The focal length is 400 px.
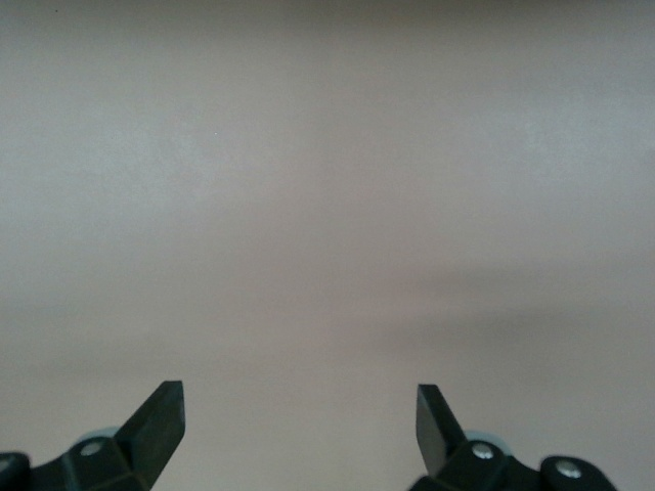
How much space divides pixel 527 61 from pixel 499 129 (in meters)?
0.098

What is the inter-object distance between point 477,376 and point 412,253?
21.9cm

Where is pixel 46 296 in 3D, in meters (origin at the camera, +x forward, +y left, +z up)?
(0.576, 0.416, -0.072)

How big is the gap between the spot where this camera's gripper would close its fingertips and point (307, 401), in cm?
47.7

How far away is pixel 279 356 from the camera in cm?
59.5

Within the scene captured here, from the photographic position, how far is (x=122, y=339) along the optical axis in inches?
23.10

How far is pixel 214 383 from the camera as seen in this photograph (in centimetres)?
59.9

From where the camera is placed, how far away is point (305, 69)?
21.31 inches

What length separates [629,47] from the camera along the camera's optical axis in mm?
544

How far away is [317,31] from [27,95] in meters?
0.408

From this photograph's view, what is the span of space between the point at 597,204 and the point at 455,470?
60.5 centimetres

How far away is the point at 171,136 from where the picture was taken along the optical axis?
0.550m

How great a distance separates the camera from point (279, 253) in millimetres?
574

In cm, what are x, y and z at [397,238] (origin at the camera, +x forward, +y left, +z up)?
(57.4, -9.8, 1.2)

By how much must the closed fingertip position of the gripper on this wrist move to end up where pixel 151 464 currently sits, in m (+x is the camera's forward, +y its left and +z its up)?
(-0.041, 0.045, -0.009)

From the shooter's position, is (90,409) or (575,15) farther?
(90,409)

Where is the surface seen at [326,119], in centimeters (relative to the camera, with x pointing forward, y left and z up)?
(55.1, 0.4, 17.8)

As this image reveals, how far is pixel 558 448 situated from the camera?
62.2cm

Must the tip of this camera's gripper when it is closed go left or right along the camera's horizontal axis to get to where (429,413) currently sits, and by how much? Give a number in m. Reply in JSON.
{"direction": "right", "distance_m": 0.043}

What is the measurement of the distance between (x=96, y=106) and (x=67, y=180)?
11.2cm

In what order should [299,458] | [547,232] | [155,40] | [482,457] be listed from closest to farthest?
[482,457] < [155,40] < [547,232] < [299,458]

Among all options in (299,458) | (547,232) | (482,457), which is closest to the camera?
(482,457)

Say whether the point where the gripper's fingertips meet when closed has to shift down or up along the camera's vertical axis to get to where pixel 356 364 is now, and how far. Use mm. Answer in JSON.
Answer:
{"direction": "down", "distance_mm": 118}

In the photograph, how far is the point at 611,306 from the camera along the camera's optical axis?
59.3 centimetres

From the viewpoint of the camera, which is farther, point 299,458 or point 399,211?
point 299,458

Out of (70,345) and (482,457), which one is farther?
(70,345)

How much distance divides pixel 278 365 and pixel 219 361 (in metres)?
0.089
